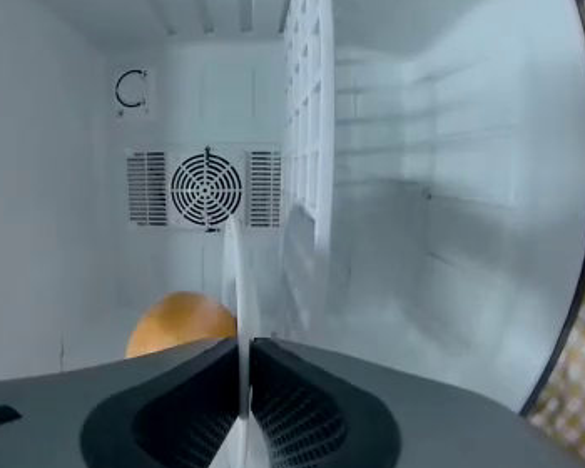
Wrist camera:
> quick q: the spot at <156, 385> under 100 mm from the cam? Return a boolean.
True
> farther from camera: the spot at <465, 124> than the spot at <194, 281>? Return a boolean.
False
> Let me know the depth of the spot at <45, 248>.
162 mm.
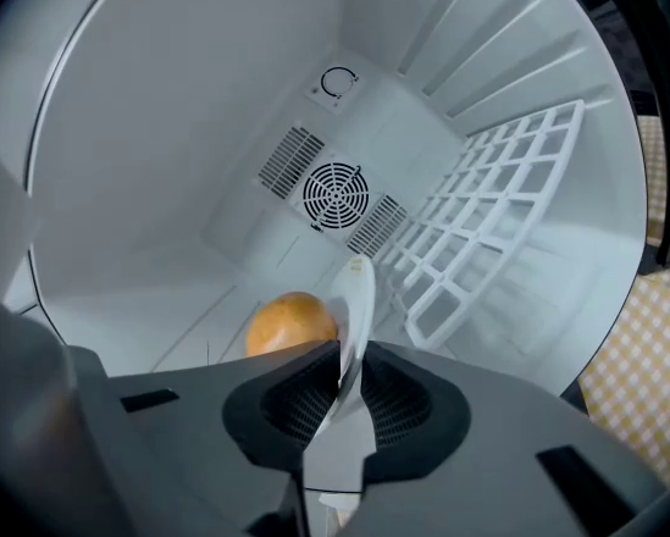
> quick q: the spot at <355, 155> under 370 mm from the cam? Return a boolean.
True
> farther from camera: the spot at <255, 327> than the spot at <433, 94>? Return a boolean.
False
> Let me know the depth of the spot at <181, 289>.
174 mm.
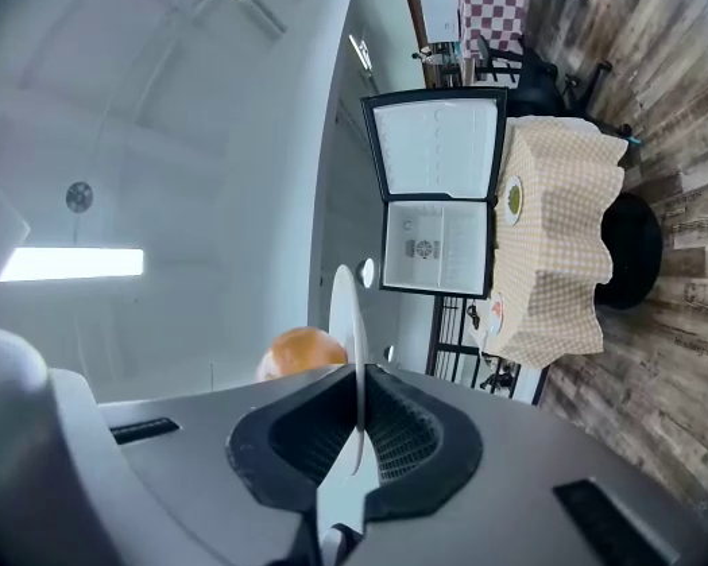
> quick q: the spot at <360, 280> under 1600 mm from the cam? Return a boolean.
False
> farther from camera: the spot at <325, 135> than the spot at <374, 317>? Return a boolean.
False
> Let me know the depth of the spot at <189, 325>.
2278 mm.
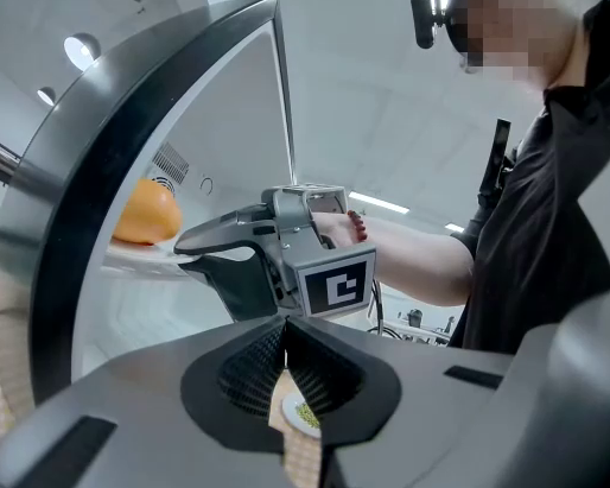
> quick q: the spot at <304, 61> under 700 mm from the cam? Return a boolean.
False
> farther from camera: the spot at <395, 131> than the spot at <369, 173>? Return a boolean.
False
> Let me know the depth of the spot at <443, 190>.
3539 mm.
